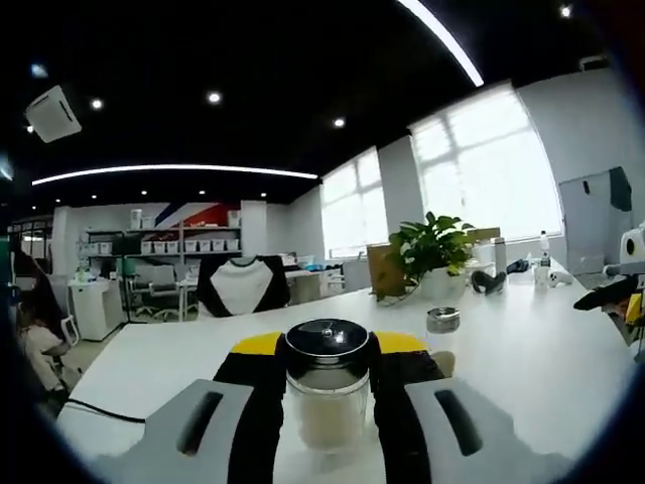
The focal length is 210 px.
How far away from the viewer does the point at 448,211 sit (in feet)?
7.327

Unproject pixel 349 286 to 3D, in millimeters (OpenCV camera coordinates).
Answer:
(203, 481, 2136)

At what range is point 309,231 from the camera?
484.1 cm

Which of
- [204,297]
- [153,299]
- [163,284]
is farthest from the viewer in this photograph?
[163,284]

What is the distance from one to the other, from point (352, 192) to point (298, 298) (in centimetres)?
205.5

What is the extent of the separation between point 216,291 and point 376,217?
274.7 cm

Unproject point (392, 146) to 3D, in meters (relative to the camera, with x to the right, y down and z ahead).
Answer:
(0.937, -1.384, 2.837)

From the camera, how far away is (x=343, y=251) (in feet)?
12.941

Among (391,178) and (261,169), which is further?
(261,169)

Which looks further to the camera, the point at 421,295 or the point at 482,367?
the point at 421,295

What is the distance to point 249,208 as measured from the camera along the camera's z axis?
16.197 ft

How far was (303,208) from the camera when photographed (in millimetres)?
5061

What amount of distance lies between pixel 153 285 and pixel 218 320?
3360 millimetres

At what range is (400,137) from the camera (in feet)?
8.853

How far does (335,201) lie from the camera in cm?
412.8

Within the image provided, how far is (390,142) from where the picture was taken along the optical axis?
2859 mm

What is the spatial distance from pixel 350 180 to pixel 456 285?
3.264m
